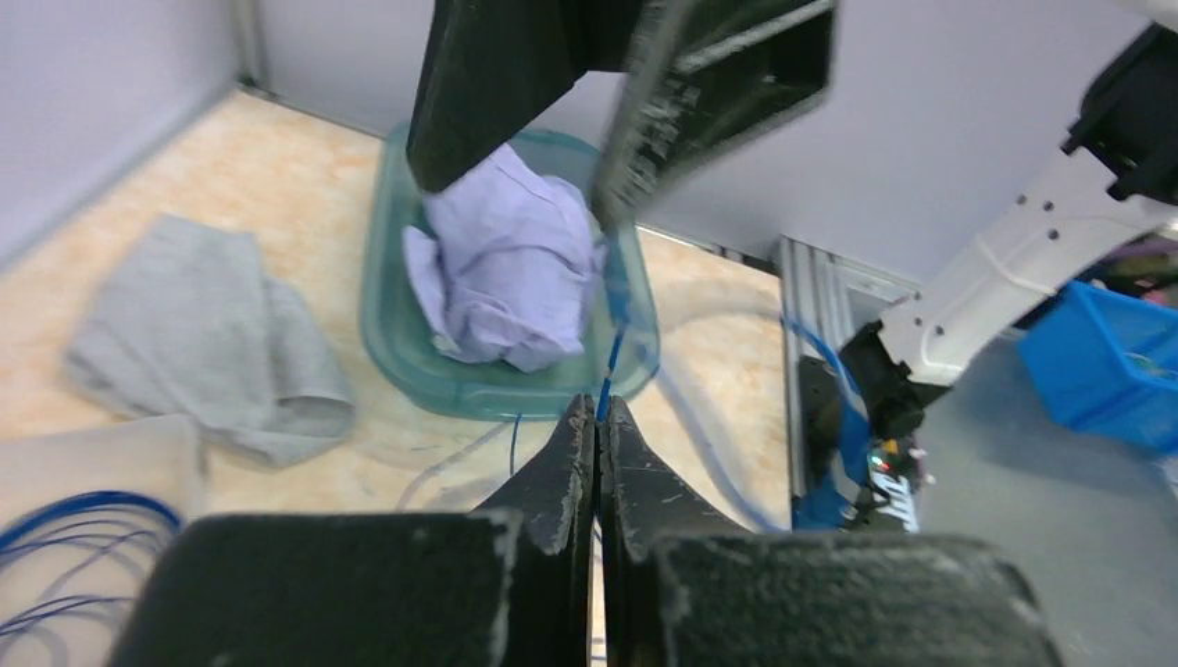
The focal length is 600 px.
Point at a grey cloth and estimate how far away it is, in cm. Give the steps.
Location: (197, 343)
Opposite edges: (98, 294), (345, 378)
Span in pixels = √((345 − 98)² + (378 − 294)²) = 261 px
Actual span ≈ 21.2 cm
Depth = focal length × actual span / span in pixels = 600 × 21.2 / 261 = 48.7 cm
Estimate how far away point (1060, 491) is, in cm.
66.8
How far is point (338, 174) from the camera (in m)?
0.672
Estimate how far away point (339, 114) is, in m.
0.810
